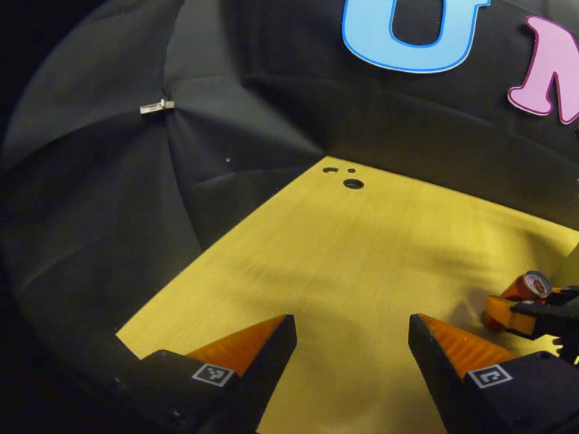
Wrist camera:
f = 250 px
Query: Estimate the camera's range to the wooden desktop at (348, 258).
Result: 41.3 centimetres.
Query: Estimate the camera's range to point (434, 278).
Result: 35.5 centimetres.
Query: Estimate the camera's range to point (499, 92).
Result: 30.6 centimetres.
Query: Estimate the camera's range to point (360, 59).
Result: 43.0 centimetres.
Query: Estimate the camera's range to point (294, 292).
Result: 35.9 centimetres.
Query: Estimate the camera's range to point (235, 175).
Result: 77.3 centimetres.
